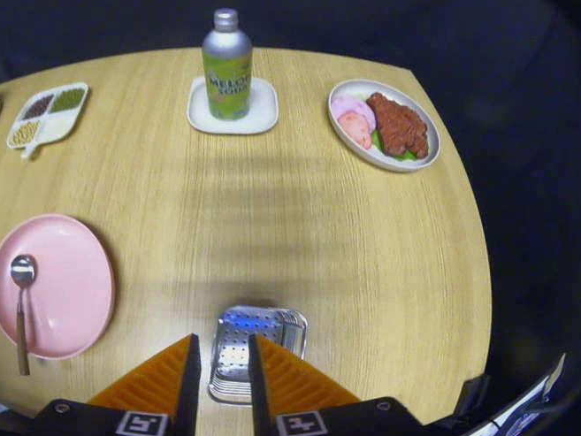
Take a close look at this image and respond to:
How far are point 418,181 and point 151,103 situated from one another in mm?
450

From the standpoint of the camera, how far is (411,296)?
346 millimetres

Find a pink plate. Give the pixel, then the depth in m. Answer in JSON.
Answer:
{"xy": [68, 283], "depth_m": 0.268}

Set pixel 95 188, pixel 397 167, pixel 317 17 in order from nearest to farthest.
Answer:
pixel 95 188 < pixel 397 167 < pixel 317 17

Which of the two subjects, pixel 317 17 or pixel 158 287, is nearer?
pixel 158 287

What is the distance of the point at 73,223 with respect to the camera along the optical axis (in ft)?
0.924

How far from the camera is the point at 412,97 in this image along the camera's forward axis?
509mm

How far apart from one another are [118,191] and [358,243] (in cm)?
32.4

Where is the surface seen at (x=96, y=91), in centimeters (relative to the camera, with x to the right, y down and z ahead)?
(-34.2, -28.1, 40.2)

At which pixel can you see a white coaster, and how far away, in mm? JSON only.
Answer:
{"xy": [263, 119], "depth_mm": 410}

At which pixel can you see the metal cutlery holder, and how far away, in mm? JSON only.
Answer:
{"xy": [271, 327], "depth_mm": 294}

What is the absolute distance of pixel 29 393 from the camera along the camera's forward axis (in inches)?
7.72

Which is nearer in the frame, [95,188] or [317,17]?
[95,188]

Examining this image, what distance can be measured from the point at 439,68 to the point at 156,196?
2.519 ft

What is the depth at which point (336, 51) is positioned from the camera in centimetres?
58.3

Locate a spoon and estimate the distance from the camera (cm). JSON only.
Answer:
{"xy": [21, 309], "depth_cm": 22.2}

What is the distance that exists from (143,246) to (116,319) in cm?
10.9

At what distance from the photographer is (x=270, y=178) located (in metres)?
0.379

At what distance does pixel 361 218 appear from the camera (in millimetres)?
377

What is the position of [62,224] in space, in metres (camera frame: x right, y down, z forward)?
(-0.284, 0.008, 0.283)

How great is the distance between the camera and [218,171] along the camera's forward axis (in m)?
0.371

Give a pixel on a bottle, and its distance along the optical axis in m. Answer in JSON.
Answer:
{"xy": [227, 66], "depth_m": 0.289}
